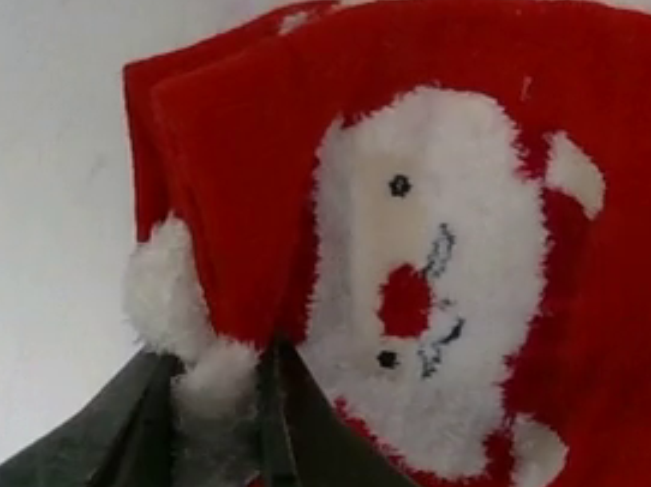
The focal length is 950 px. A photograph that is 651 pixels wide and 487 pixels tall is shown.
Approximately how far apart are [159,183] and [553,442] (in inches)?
3.02

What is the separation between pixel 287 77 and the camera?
0.444ft

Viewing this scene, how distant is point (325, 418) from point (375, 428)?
52mm

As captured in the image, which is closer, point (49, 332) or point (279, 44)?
point (279, 44)

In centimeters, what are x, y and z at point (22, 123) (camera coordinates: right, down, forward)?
(-5.5, -2.2, 16.9)

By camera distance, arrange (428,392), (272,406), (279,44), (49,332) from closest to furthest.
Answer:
(272,406)
(279,44)
(428,392)
(49,332)

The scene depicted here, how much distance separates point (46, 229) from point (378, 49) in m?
0.075

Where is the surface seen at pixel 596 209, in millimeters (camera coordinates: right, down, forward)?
(40, -5, 145)

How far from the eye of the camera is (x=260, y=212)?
5.42 inches

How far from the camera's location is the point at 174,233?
0.139 metres

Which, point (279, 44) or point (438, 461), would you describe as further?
point (438, 461)

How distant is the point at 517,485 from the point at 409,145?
60 millimetres

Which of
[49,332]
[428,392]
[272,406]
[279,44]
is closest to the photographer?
[272,406]

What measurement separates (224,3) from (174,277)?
0.154ft

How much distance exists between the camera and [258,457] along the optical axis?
0.459ft

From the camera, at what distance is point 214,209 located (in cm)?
13.4

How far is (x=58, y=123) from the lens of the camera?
0.167m

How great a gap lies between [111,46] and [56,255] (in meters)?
0.042

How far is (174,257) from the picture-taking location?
138 mm

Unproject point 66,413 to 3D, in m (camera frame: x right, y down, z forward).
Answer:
(-0.053, 0.035, 0.188)

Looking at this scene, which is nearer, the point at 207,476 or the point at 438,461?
the point at 207,476

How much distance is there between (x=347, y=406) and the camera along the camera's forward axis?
0.155 metres

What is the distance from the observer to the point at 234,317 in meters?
0.139
